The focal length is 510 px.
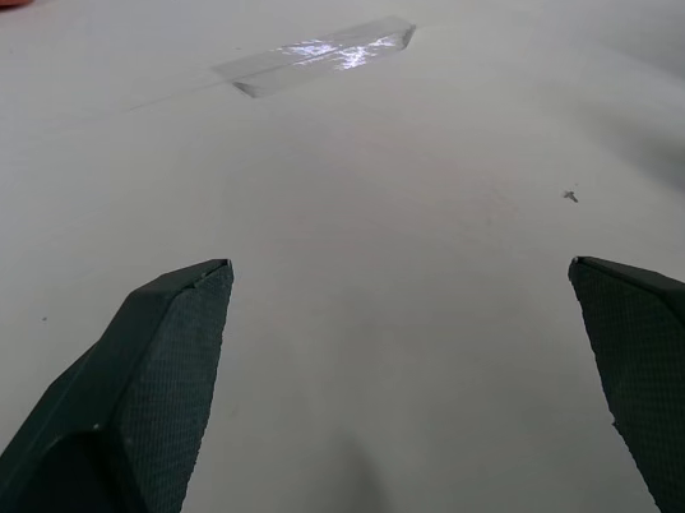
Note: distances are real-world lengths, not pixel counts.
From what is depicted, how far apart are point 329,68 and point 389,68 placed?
4.0 centimetres

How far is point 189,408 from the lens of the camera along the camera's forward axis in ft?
0.255

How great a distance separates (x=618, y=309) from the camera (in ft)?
0.275

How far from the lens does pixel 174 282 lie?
0.273 ft

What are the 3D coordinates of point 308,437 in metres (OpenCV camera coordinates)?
(-0.010, 0.053, 0.149)

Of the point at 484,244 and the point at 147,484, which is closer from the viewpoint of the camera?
the point at 147,484

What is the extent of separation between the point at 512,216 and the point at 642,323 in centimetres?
15.7

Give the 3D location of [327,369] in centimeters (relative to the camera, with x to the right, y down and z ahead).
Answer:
(-0.5, 3.7, 16.5)

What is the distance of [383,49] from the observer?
0.356 metres

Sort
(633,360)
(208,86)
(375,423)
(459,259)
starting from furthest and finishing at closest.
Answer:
(208,86), (459,259), (375,423), (633,360)

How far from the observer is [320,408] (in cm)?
15.6

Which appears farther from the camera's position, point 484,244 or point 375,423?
point 484,244

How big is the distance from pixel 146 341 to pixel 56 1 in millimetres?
476

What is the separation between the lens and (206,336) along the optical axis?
0.284 ft

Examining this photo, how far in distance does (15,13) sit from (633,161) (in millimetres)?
466

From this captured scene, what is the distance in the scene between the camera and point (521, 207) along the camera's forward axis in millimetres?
234

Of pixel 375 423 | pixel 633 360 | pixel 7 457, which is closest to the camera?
pixel 7 457

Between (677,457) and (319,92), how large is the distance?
0.282m

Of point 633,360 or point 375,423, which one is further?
point 375,423

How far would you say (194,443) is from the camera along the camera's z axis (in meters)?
0.079

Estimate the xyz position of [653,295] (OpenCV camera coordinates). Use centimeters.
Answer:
(4.7, 0.6, 7.4)

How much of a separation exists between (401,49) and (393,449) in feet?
0.968

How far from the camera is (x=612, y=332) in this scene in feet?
0.283
